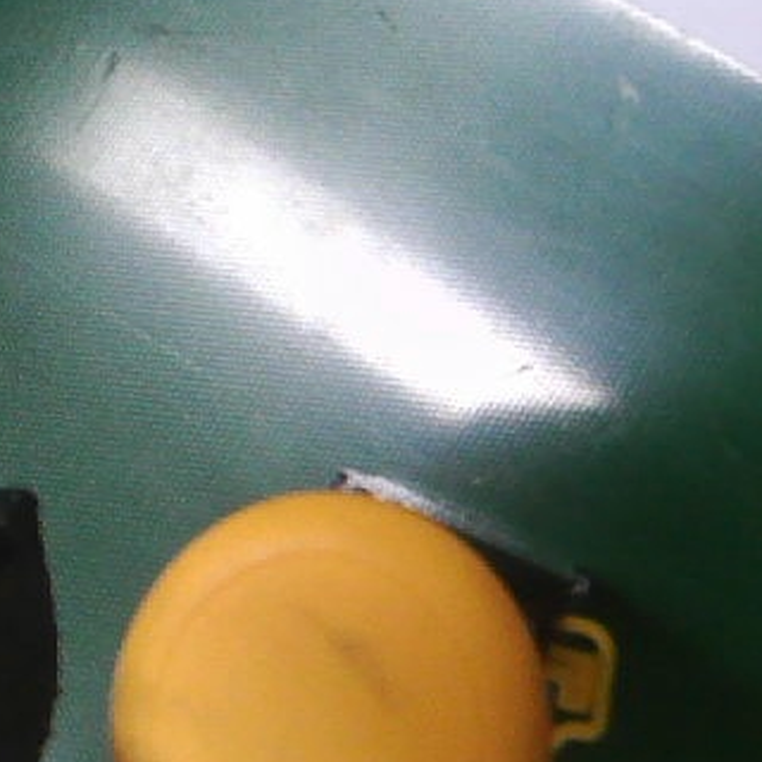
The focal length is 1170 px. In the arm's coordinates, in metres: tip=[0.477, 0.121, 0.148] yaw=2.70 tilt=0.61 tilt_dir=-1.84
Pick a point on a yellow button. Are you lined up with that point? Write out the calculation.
Yellow button: at (332, 684)
Where the gripper would land, going straight down: (441, 568)
Error right in the picture ≈ -0.008 m
Error up in the picture ≈ -0.009 m
Picture right, in the arm's axes = (cos(yaw), sin(yaw)) = (cos(2.70), sin(2.70)) = (-0.904, 0.427)
Picture up, in the arm's axes = (-sin(yaw), cos(yaw)) = (-0.427, -0.904)
Move = error right · picture right + error up · picture up = -0.008 · (-0.904, 0.427) + (-0.009) · (-0.427, -0.904) = (0.011, 0.005) m
New position = tip + move = (0.477, 0.121) + (0.011, 0.005) = (0.488, 0.126) m
Length of the move = √(0.011² + 0.005²) = 0.012 m
Lined up (within 0.02 m)? 0.012 < 0.02, so yes
